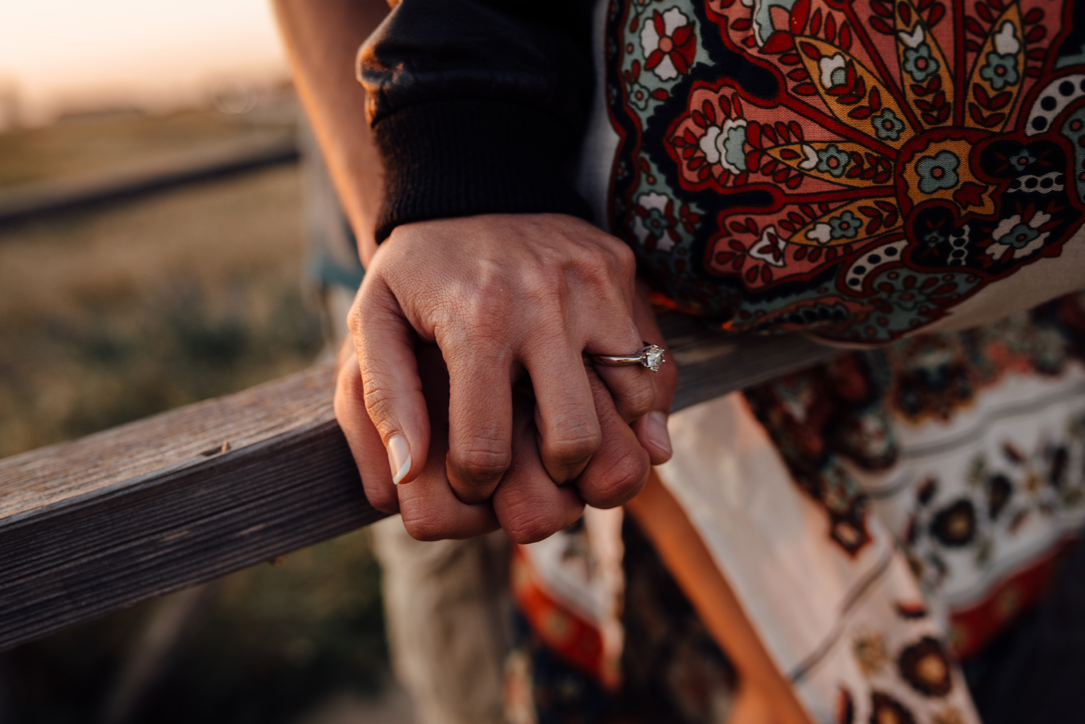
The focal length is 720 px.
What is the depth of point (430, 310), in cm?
21.7
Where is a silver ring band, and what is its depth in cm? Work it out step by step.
Pixel: (636, 358)
Edge pixels: (591, 358), (664, 357)
Apparent size = sqrt((664 - 591)^2 + (358 - 357)^2) = 73 px
Real size ≈ 2.3 cm
Distance = focal length * real size / apparent size = 720 * 2.3 / 73 = 22.7 cm
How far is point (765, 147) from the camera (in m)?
0.232
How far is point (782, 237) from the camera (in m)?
0.244
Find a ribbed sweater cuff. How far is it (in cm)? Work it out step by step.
Pixel: (473, 163)
Edge pixels: (384, 163), (564, 160)
Apparent size = sqrt((564 - 384)^2 + (163 - 160)^2) = 180 px
Real size ≈ 6.2 cm
Distance = focal length * real size / apparent size = 720 * 6.2 / 180 = 24.8 cm
